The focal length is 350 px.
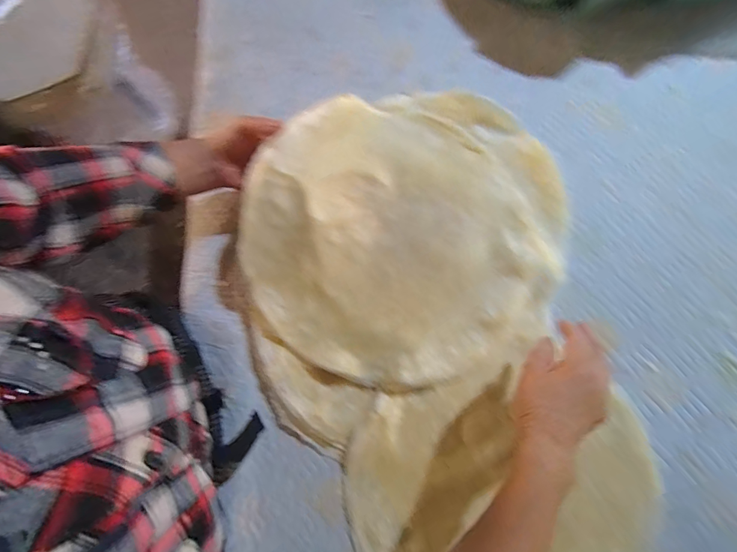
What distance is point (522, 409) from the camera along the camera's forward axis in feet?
1.011

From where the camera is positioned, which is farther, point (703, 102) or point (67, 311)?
point (703, 102)

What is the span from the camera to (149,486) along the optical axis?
0.655ft

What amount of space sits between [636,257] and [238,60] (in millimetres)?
663

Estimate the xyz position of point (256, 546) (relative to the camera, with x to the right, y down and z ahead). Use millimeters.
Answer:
(-136, 329, 419)

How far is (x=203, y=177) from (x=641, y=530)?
0.650m

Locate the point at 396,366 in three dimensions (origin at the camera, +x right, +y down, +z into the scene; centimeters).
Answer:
(3.5, 11.2, 42.7)

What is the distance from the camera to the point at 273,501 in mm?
432

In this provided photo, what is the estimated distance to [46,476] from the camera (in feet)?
0.481

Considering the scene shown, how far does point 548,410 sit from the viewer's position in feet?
0.982

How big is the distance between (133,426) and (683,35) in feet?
2.951

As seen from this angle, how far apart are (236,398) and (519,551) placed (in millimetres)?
349

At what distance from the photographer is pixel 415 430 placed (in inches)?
16.60

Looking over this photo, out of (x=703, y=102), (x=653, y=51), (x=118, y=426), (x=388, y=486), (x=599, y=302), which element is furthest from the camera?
(x=653, y=51)

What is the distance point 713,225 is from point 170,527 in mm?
699

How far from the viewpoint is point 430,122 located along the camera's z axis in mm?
485

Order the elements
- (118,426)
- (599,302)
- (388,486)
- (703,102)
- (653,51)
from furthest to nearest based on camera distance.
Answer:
1. (653,51)
2. (703,102)
3. (599,302)
4. (388,486)
5. (118,426)

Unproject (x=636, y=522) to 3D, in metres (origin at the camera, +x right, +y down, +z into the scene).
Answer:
(0.312, 0.287, 0.402)

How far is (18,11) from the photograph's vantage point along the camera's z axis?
0.749 metres

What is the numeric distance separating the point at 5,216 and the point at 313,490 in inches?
16.07

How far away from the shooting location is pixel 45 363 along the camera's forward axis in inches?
6.74

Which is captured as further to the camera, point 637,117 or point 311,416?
point 637,117

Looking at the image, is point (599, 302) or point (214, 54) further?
point (214, 54)
